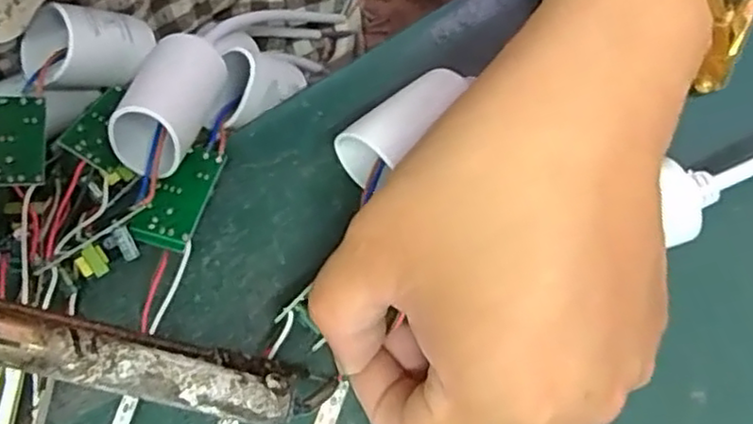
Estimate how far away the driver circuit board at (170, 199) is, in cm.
22.9
